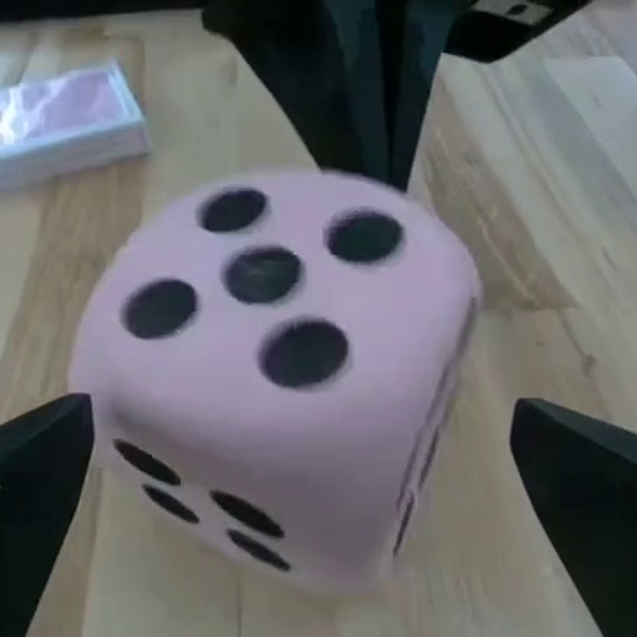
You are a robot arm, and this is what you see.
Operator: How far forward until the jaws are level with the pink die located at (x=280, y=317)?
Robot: About 6 millimetres.
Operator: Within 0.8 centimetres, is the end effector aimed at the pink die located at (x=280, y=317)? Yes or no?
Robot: No.
